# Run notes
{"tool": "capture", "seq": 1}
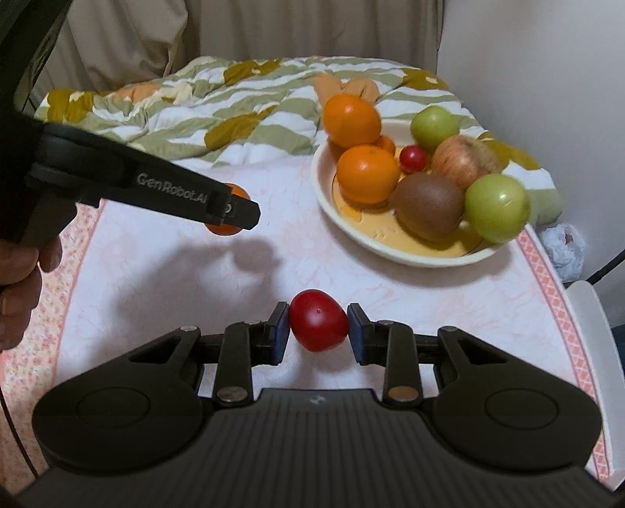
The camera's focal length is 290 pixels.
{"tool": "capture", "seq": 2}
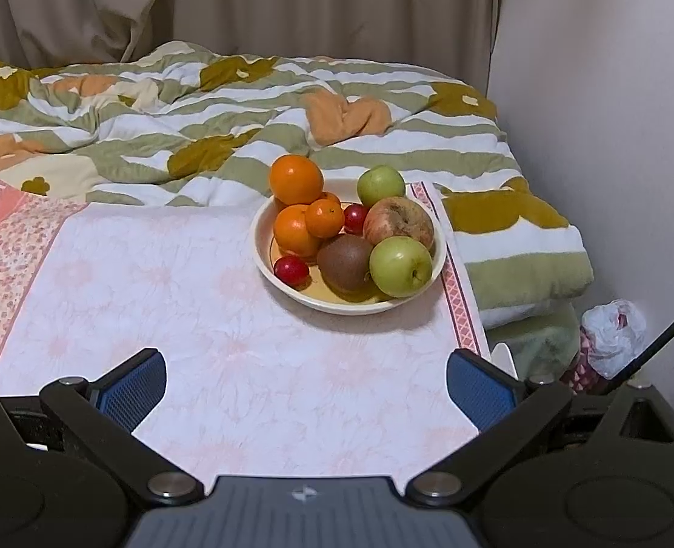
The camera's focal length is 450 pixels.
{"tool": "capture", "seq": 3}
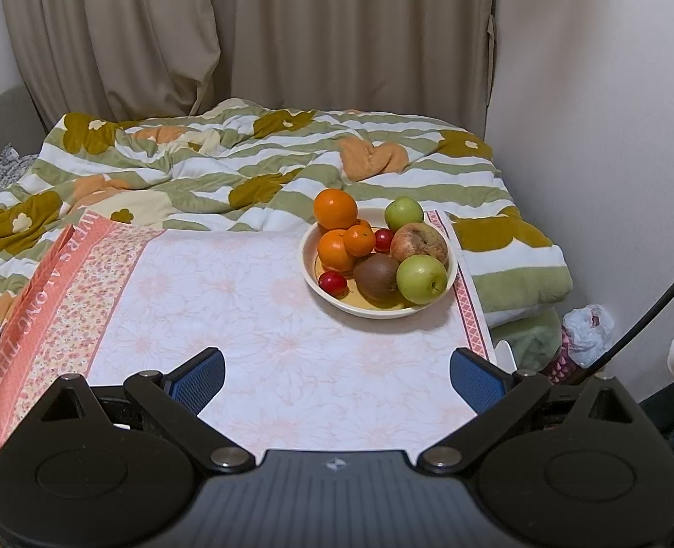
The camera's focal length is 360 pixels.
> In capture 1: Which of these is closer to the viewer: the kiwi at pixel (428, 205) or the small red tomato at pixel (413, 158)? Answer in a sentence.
The kiwi is nearer the lens.
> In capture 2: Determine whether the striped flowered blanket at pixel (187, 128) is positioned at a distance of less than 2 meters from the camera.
yes
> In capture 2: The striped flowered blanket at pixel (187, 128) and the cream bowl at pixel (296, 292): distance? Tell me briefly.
About 0.775 meters apart.
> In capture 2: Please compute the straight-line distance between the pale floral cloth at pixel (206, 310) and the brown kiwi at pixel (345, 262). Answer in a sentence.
I get 0.142 meters.
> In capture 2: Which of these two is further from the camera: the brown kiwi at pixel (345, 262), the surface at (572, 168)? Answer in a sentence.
The surface at (572, 168) is more distant.
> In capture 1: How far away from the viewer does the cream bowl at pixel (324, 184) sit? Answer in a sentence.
It's about 0.261 meters away.
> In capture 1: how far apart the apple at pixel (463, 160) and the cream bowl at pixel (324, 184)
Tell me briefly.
Close to 0.126 meters.
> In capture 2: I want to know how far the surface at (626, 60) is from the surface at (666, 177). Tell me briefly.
Straight line: 0.258 meters.
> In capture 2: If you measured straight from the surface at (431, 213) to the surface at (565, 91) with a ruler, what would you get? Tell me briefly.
~0.760 meters
